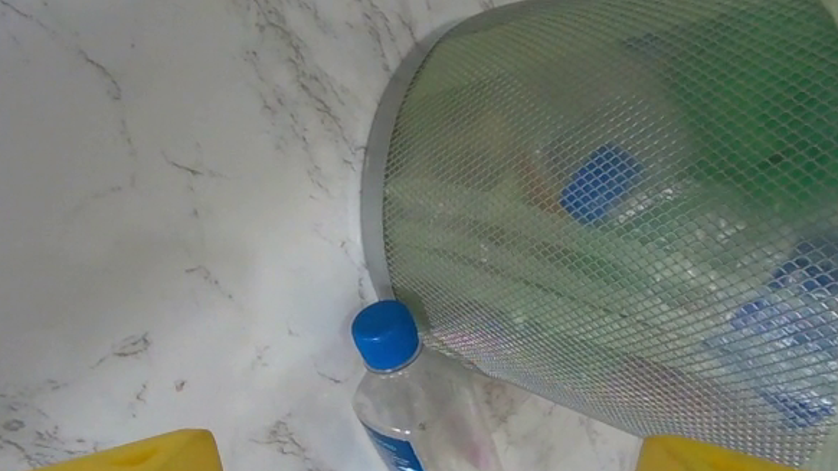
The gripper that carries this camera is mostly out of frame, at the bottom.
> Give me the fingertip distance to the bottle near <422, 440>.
18.8 cm
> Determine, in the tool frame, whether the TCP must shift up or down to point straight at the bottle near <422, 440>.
down
